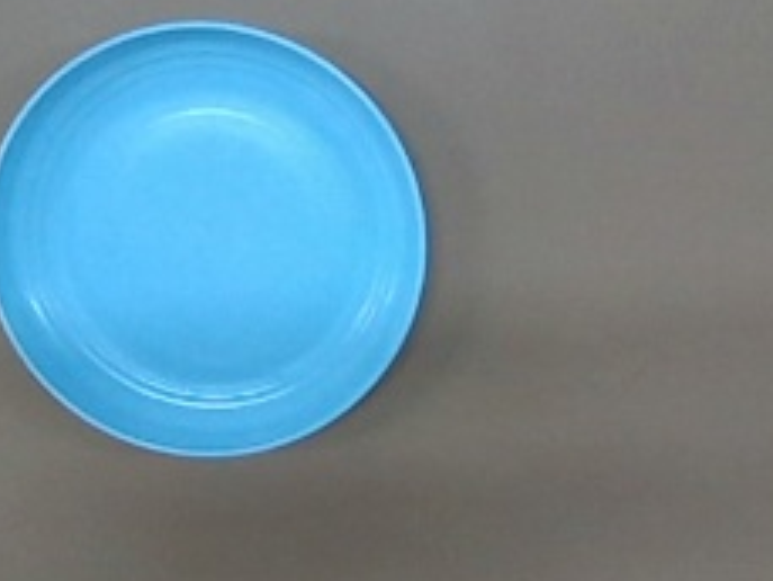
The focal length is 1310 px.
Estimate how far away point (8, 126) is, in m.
0.597
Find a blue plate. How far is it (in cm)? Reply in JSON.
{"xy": [207, 221], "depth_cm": 60.4}
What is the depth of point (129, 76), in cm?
58.2
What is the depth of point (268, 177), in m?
0.600
